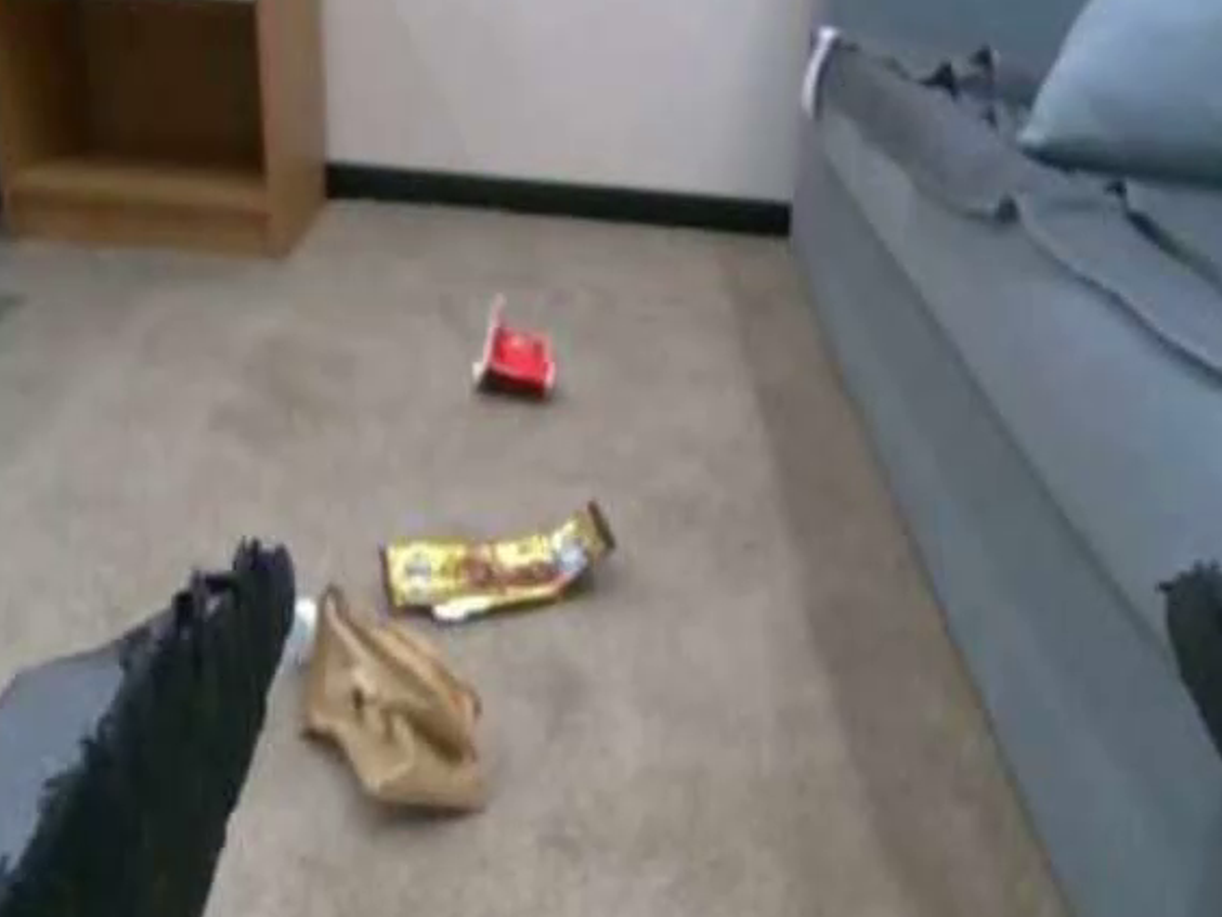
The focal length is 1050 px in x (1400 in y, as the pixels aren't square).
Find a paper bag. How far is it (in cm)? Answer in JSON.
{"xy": [397, 705], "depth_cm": 70.8}
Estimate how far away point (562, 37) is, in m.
1.772
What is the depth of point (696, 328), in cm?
149.7
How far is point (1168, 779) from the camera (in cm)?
56.1
